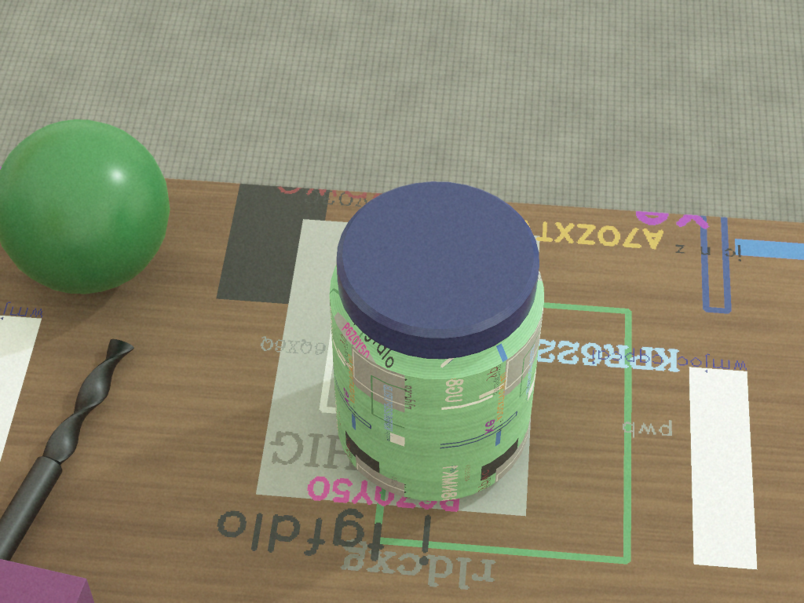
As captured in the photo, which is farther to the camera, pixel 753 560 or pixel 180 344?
pixel 180 344

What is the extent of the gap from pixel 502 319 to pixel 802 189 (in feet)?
4.945

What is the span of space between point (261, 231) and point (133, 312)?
0.063m

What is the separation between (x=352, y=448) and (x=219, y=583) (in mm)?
66

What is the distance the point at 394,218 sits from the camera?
1.693ft

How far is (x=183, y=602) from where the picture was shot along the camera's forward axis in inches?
21.35

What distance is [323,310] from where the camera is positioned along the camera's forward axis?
62.0cm

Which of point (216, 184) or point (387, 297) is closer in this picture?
point (387, 297)

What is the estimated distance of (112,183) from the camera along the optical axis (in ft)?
1.904

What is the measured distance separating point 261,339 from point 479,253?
134 millimetres

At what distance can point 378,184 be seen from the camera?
6.320 feet

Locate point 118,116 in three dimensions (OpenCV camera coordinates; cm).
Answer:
(-35.6, -23.3, 199.6)

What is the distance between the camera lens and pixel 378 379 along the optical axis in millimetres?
511

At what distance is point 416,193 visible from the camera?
1.715ft

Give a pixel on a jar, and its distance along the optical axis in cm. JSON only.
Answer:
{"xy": [435, 338], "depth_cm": 48.9}

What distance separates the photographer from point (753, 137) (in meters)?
1.977

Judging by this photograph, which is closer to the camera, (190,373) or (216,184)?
(190,373)

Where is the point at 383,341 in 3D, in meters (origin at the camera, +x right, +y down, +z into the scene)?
(-0.006, 0.012, 0.498)
